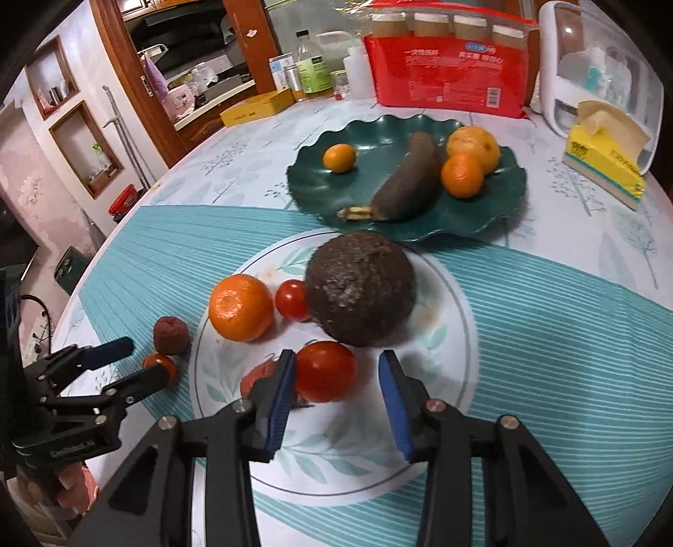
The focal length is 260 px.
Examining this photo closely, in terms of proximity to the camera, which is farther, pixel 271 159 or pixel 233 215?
pixel 271 159

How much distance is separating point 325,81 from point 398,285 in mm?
594

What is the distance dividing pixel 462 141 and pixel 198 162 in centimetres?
48.6

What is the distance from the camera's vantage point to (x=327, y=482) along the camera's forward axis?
111mm

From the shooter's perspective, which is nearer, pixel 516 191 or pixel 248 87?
pixel 516 191

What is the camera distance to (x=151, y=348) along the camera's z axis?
18.6 cm

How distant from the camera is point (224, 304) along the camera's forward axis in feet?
0.49

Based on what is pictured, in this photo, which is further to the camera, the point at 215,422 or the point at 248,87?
the point at 248,87

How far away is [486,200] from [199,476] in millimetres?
303

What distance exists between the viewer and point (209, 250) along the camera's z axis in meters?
0.24

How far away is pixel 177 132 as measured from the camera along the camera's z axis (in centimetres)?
92.7

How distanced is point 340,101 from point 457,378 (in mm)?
567

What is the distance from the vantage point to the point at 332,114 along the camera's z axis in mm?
400

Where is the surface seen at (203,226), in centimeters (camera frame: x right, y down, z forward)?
(-16.0, -7.5, 26.9)

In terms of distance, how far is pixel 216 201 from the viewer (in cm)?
29.6

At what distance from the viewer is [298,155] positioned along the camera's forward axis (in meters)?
0.26

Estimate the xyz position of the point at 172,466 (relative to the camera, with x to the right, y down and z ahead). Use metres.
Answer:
(-0.044, 0.047, 0.046)

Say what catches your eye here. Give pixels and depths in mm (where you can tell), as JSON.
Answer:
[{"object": "yellow tissue box", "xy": [606, 160]}, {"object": "small tomato", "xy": [291, 300], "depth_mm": 156}, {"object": "green wavy plate", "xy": [316, 185], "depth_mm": 238}, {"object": "reddish lychee", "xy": [257, 377]}, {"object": "dark banana", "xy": [406, 183], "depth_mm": 183}, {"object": "red package", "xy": [446, 72]}]
